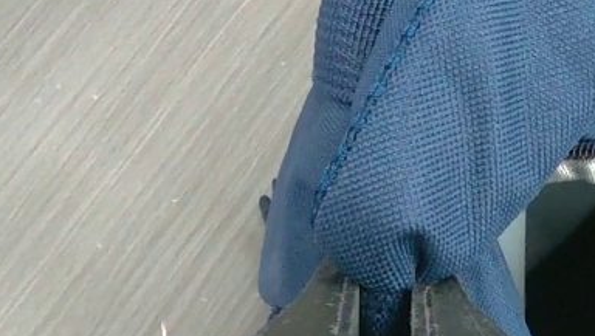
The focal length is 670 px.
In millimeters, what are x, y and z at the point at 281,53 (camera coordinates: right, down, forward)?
(-13, -105, 623)

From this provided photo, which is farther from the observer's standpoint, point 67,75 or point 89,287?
point 67,75

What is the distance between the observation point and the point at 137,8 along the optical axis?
654 millimetres

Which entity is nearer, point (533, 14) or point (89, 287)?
point (533, 14)

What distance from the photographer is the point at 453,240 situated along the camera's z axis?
11.1 centimetres

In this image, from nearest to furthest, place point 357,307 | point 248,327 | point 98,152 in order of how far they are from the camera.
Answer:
point 357,307 < point 248,327 < point 98,152

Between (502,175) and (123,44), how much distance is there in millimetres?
575

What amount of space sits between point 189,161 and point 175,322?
0.14 metres

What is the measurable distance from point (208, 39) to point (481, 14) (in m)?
0.54

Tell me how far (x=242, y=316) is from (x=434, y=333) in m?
0.47

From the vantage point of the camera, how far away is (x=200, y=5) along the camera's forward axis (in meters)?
0.65

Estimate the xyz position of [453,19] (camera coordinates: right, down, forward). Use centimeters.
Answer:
(2.7, -2.6, 11.4)

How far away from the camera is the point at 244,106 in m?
0.61

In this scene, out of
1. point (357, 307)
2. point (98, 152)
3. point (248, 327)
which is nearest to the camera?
point (357, 307)

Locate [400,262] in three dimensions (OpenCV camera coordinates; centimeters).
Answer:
(1.7, 1.6, 10.9)

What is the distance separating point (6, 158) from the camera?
617mm

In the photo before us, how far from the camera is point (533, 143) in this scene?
116 mm

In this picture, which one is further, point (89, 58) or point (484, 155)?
point (89, 58)

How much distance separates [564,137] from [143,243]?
49.6 cm

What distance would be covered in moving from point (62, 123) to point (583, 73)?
1.858 ft

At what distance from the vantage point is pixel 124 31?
0.65m

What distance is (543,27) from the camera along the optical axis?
117 mm

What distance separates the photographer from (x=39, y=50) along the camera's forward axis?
0.65 meters
